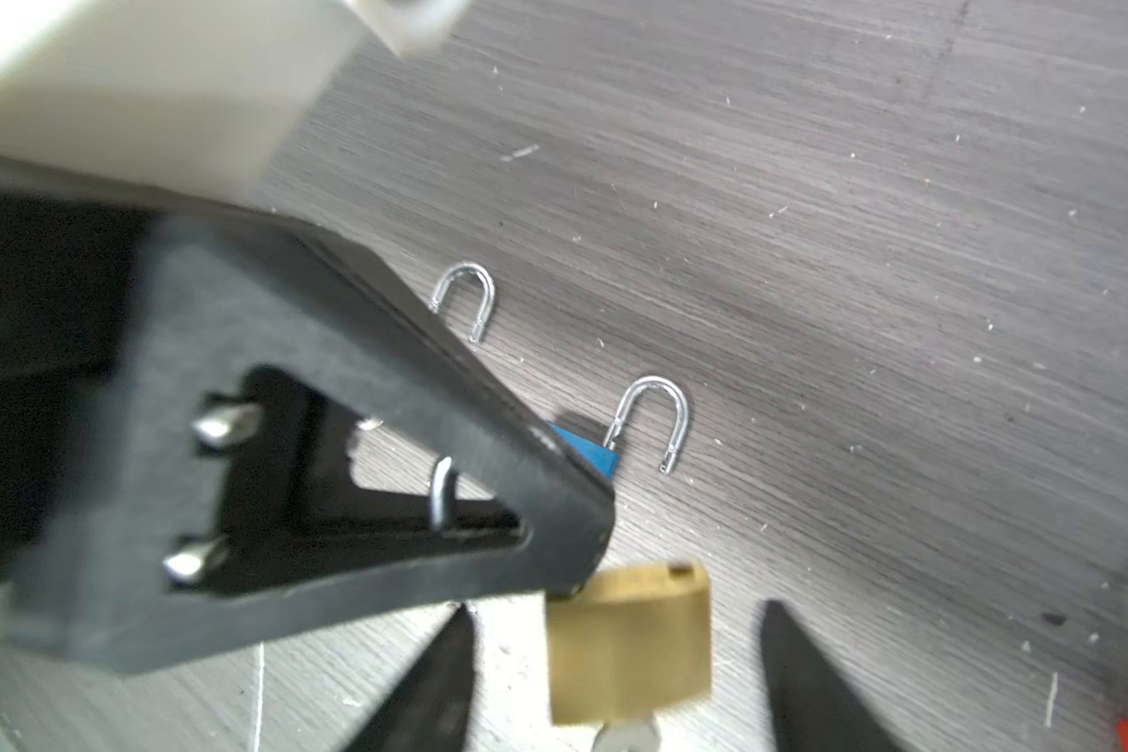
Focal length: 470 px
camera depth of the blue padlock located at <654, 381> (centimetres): 21.1
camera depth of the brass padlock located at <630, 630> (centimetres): 9.1
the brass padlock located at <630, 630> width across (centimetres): 3.2
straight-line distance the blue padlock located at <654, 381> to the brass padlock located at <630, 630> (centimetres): 12.7
